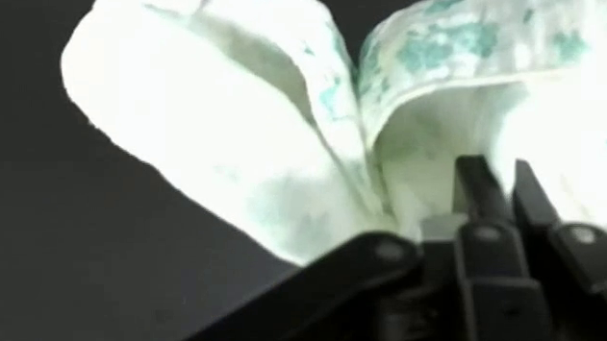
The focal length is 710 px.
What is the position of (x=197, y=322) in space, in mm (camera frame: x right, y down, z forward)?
(-88, 127, 615)

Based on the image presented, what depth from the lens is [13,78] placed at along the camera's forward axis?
47.3cm

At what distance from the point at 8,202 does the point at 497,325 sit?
1.727ft

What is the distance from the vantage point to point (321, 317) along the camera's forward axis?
0.103m

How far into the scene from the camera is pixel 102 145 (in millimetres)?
498

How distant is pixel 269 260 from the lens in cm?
54.5

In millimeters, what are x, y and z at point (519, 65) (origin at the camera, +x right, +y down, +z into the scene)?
(49, -24, 155)

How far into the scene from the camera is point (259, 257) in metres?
0.545

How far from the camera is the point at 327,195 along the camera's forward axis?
7.02 inches

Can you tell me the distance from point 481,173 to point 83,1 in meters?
0.332

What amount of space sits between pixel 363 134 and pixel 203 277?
0.420m

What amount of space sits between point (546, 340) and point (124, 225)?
488 millimetres

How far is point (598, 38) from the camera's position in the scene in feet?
0.500

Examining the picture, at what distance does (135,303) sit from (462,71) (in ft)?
1.660

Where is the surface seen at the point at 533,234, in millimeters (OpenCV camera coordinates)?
(44, 12, 132)

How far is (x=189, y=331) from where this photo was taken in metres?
0.628

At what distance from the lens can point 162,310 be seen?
0.614m

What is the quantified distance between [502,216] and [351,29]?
10.91 inches
